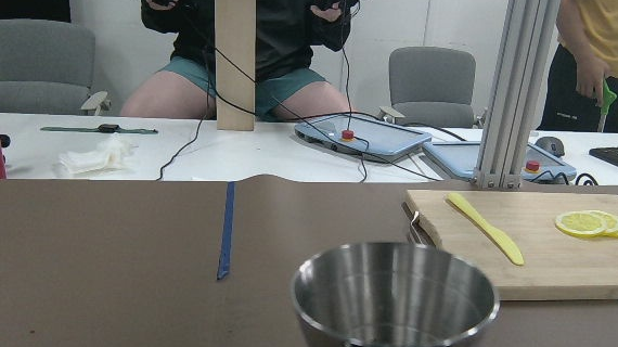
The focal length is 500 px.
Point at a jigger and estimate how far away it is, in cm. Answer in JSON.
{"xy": [394, 315], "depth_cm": 15.5}
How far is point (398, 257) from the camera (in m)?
0.158
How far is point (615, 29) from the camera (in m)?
1.770
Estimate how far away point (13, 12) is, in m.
2.079
